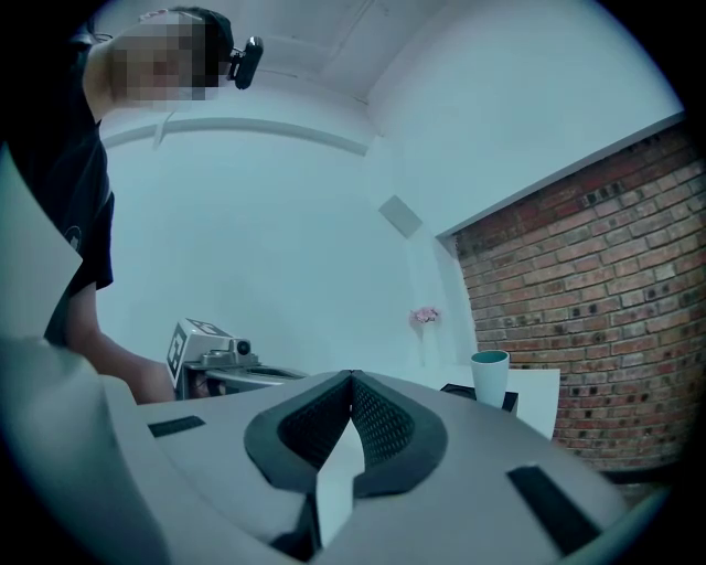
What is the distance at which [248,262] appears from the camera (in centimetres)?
50.1

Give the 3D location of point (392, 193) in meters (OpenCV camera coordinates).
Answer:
(0.181, -0.428, 0.722)

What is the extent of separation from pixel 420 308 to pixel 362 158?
0.94m

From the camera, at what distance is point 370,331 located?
65.7 centimetres

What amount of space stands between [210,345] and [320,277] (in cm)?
46.8

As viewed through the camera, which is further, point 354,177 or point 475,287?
point 354,177

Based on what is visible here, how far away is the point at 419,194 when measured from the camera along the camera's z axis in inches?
31.58

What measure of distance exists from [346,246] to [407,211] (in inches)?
13.68

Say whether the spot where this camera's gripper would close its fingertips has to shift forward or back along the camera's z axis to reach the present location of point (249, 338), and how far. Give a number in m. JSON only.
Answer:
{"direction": "forward", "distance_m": 0.352}

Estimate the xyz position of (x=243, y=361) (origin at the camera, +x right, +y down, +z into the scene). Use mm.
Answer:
(-141, 99, 178)

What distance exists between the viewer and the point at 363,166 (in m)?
0.87

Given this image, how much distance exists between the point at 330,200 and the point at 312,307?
1.592 ft

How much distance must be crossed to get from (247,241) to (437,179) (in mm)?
889

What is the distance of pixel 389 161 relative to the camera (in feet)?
2.49

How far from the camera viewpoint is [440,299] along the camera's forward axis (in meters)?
0.71

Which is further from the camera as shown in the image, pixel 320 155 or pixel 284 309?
pixel 320 155

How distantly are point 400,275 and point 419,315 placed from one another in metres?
0.21

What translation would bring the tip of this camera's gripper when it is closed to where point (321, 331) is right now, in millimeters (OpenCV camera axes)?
(-108, 116, 465)

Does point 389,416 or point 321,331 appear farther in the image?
point 321,331

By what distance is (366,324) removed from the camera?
657mm

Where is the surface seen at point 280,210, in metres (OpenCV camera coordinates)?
(-0.287, -0.290, 0.593)

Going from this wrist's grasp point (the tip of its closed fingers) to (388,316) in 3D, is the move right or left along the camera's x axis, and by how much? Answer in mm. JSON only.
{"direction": "right", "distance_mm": 159}

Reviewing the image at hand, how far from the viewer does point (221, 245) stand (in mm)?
463

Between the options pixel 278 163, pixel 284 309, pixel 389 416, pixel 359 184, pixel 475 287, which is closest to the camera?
pixel 389 416

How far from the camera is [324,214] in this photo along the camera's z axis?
680 mm

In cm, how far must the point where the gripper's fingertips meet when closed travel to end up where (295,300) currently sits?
48.6

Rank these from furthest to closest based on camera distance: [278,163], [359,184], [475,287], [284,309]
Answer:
[359,184] → [475,287] → [278,163] → [284,309]
